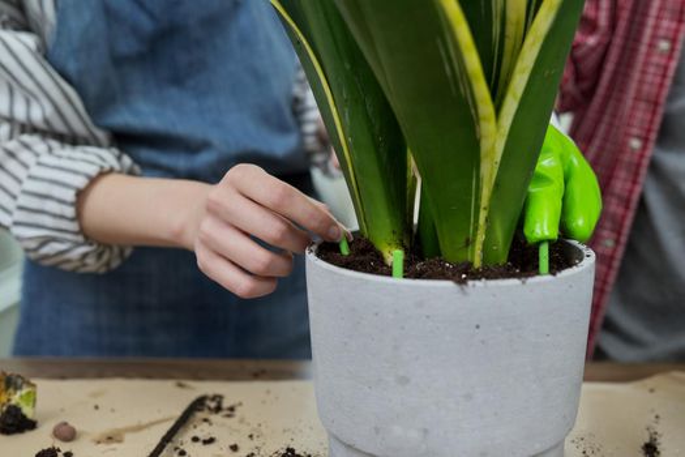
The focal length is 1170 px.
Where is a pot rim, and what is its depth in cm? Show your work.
Location: (449, 283)
Opposite edges: (311, 263), (593, 265)
Apparent size = √((593 − 311)² + (265 − 263)²) = 282 px
True size ≈ 18.5 cm
Depth = focal length × true size ÷ apparent size = 1170 × 18.5 ÷ 282 = 76.8 cm
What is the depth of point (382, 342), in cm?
74.4
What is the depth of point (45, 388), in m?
1.060
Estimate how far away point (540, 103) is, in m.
0.732
